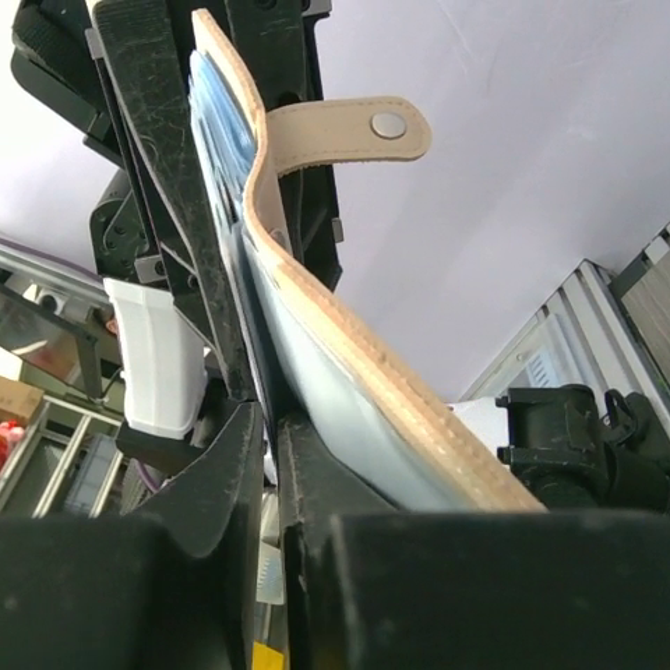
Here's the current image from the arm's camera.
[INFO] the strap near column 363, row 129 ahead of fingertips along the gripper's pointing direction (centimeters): 6.4
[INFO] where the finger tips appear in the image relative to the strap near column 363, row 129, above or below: below
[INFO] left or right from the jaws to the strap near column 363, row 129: right
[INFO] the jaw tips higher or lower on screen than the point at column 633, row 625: higher
